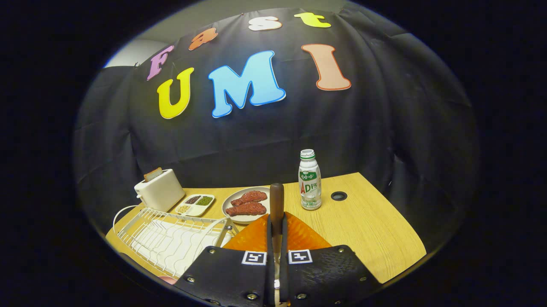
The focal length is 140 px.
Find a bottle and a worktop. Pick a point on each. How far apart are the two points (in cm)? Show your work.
Bottle: at (310, 181), depth ≈ 34.7 cm
Worktop: at (375, 230), depth ≈ 22.8 cm
Offset in the image plane ≈ 19.9 cm
Depth offset = 34.7 - 22.8 = 11.9 cm
Distance = sqrt(offset in the image plane^2 + depth offset^2) = sqrt(19.9^2 + 11.9^2) = 23.2 cm
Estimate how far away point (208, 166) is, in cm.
62.9
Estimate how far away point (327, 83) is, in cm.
46.3
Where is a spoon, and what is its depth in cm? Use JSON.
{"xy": [276, 204], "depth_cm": 11.7}
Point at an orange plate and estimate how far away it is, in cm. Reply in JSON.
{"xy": [299, 234], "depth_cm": 9.6}
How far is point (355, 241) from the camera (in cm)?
21.9
